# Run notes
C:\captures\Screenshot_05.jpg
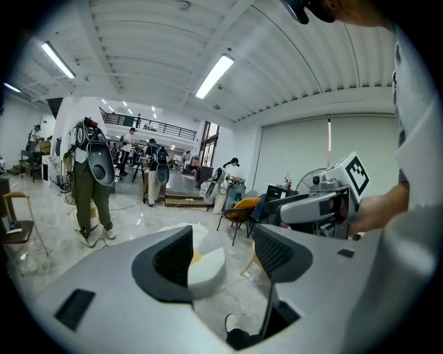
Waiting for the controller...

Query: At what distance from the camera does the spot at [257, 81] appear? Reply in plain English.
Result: The spot at [257, 81] is at a depth of 141 centimeters.
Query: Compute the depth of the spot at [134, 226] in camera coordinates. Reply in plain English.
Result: From the lens, the spot at [134, 226] is about 126 centimeters away.
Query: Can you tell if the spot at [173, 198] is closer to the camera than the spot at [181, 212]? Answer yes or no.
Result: No.
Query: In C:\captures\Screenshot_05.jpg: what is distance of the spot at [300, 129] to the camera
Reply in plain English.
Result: The spot at [300, 129] lies at roughly 173 centimeters from the camera.
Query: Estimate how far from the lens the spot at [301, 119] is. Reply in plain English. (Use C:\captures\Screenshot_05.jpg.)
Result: The picture puts the spot at [301, 119] at a depth of 168 centimeters.
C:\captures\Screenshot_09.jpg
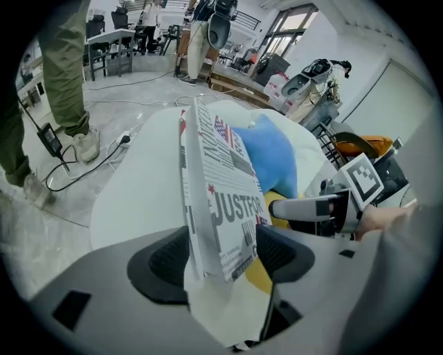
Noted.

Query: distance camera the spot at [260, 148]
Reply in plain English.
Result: From the viewpoint of this photo, the spot at [260, 148] is 26 centimeters away.
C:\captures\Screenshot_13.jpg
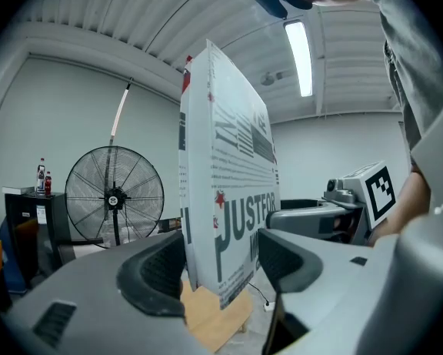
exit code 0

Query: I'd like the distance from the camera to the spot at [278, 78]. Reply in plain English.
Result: In camera coordinates, the spot at [278, 78] has a depth of 136 centimeters.
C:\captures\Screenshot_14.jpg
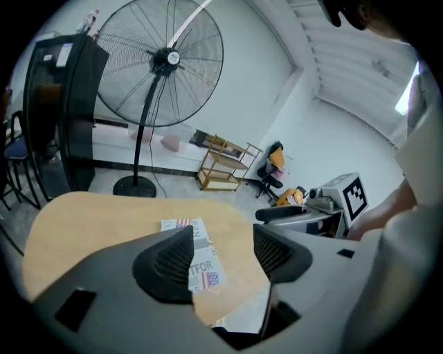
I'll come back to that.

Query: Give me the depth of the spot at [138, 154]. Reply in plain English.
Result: The distance from the camera to the spot at [138, 154] is 64 centimeters.
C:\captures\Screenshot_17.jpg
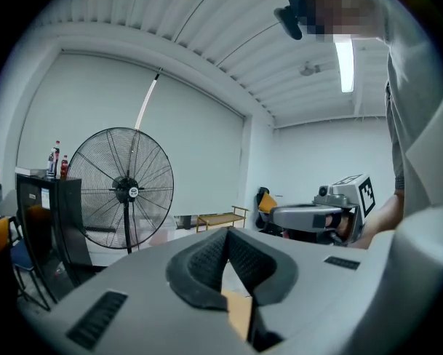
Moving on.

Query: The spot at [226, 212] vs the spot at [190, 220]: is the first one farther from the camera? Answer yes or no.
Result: Yes.
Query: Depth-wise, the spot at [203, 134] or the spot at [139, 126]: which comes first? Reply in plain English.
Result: Of the spot at [203, 134] and the spot at [139, 126], the camera is closer to the spot at [139, 126].
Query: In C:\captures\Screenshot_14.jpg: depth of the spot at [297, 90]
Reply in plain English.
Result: The estimated depth of the spot at [297, 90] from the camera is 120 centimeters.
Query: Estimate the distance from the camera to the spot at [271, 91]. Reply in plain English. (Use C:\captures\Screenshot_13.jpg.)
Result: The camera sees the spot at [271, 91] at a depth of 166 centimeters.
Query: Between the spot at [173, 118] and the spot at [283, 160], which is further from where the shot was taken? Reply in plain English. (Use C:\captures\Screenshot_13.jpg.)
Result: When the spot at [283, 160] and the spot at [173, 118] are compared by camera distance, the farther is the spot at [283, 160].
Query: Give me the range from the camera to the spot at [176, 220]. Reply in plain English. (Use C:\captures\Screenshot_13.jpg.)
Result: The spot at [176, 220] sits 164 centimeters from the camera.
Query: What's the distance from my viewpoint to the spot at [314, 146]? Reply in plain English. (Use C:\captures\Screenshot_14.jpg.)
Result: The camera is separated from the spot at [314, 146] by 165 centimeters.
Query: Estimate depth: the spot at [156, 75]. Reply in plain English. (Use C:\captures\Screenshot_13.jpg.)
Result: The spot at [156, 75] lies at roughly 107 centimeters from the camera.
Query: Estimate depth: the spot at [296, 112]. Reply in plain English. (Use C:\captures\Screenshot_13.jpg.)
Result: Relative to the camera, the spot at [296, 112] sits at a depth of 210 centimeters.
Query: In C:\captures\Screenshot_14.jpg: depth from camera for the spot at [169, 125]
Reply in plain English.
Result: The z-distance from the camera to the spot at [169, 125] is 59 centimeters.
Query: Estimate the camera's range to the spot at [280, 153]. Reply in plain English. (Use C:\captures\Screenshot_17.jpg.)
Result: The spot at [280, 153] sits 222 centimeters from the camera.
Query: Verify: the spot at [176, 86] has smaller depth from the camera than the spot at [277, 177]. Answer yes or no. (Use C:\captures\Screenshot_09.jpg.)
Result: No.
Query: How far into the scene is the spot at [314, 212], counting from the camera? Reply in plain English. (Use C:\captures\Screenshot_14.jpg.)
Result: Seen from the camera, the spot at [314, 212] lies at a depth of 13 centimeters.
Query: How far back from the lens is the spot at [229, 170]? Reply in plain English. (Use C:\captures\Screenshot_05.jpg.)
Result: The spot at [229, 170] sits 238 centimeters from the camera.
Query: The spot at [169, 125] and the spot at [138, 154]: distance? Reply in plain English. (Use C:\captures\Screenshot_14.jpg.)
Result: distance from the spot at [169, 125] to the spot at [138, 154] is roughly 32 centimeters
